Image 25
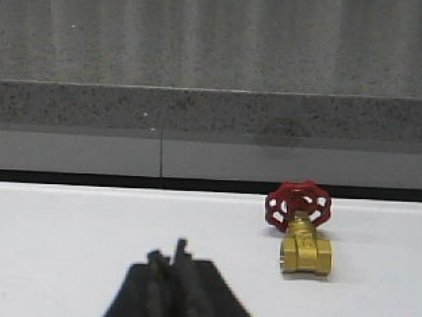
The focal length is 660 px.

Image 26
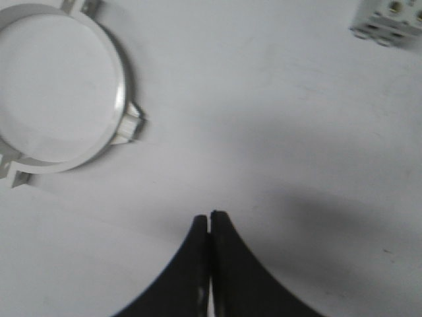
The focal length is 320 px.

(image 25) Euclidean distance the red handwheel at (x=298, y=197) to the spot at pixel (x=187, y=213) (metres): 0.10
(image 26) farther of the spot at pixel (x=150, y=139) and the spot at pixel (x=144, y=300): spot at pixel (x=150, y=139)
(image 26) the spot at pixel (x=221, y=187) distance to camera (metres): 0.25
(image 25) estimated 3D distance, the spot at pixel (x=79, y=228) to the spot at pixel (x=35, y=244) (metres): 0.04
